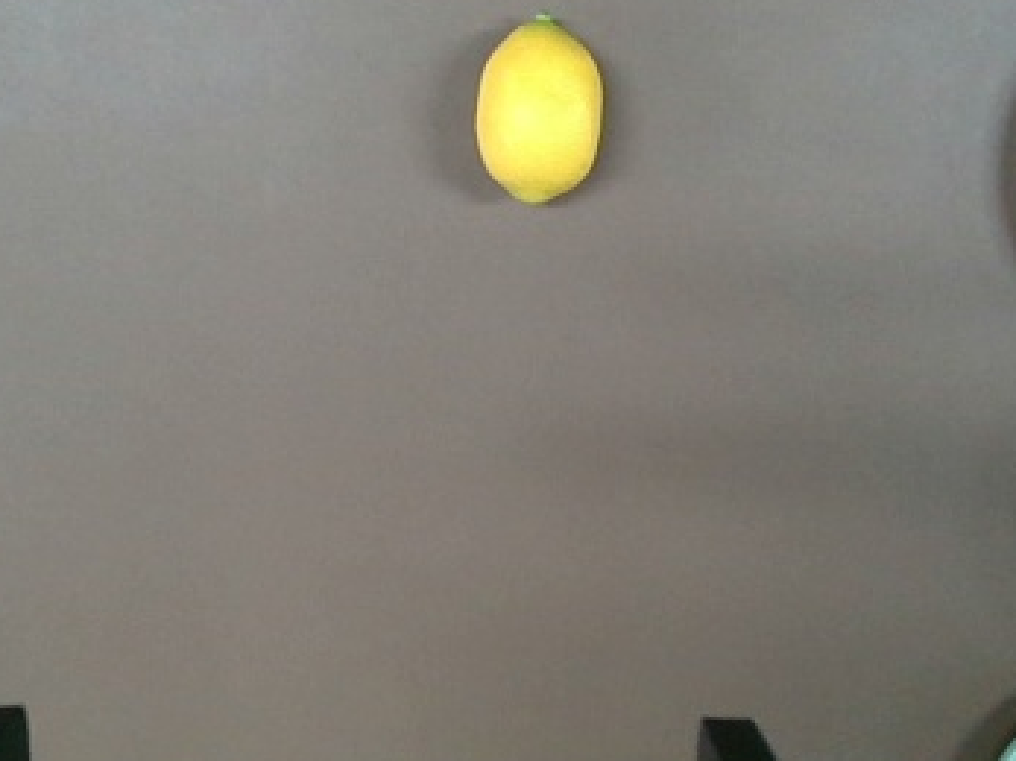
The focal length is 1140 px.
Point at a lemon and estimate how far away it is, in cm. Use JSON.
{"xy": [540, 83], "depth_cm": 54.3}
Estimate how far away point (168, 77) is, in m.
0.60
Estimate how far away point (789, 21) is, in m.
0.59
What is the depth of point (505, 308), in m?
0.62
